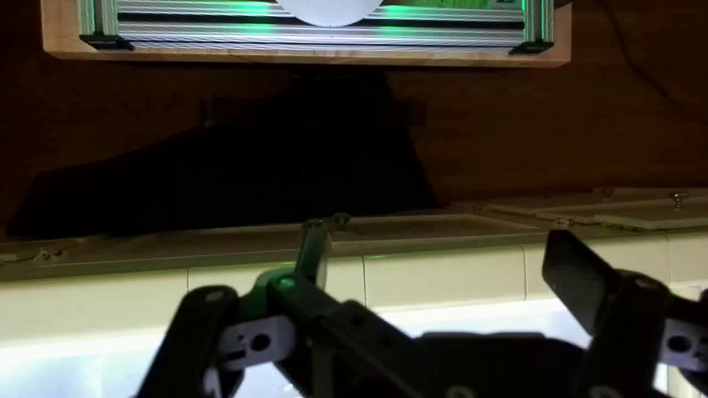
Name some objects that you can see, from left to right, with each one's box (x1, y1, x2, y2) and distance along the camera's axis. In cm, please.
white cabinet: [0, 270, 187, 346]; 33.9 cm
wooden board: [0, 0, 708, 224]; 150.5 cm
white cabinet: [189, 256, 366, 303]; 37.8 cm
white cabinet: [365, 246, 524, 311]; 39.5 cm
white cabinet: [522, 235, 671, 300]; 41.9 cm

